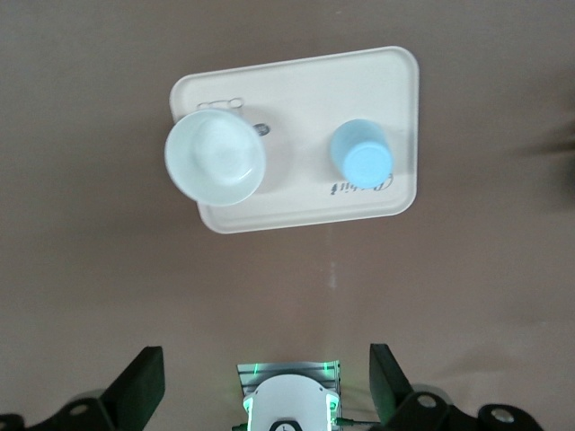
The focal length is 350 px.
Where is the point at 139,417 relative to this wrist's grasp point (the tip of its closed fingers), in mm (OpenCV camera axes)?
(-45, 10, -38)

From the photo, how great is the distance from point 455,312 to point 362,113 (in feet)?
1.223

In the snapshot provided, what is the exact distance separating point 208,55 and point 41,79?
21.4cm

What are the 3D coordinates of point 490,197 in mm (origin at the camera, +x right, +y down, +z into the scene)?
(284, -30, 492)

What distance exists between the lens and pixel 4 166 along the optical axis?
0.481 meters

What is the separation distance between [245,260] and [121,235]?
0.629 feet

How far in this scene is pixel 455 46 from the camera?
0.409m

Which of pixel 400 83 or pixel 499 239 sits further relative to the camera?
pixel 499 239

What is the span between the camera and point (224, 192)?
46.4 centimetres

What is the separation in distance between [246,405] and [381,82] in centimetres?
61.1

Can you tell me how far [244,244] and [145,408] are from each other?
15.83 inches

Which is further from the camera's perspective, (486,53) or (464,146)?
(464,146)

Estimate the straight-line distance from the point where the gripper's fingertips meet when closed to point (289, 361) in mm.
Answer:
511

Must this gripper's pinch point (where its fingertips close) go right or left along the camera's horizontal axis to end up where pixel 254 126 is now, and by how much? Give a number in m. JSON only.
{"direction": "left", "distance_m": 0.036}

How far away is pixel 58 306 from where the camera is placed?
0.588m

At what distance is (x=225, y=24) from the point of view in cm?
40.3

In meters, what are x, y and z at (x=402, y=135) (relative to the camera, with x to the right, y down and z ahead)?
(0.147, -0.110, 0.455)

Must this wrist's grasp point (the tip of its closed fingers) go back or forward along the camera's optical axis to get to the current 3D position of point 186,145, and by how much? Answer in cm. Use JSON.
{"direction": "forward", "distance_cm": 27.2}

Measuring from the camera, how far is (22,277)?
1.848 feet

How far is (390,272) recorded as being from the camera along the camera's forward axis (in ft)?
1.798

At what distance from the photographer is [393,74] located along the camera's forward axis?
1.383 ft

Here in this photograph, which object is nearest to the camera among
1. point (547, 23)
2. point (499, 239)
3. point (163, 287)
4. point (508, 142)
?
point (547, 23)

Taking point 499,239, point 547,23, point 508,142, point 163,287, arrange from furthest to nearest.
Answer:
point 163,287, point 499,239, point 508,142, point 547,23

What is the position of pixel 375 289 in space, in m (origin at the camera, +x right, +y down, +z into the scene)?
(0.137, 0.114, 0.563)

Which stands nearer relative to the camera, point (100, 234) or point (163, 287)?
point (100, 234)

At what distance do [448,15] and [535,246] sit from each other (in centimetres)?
35.9

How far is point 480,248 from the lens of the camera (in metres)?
0.527
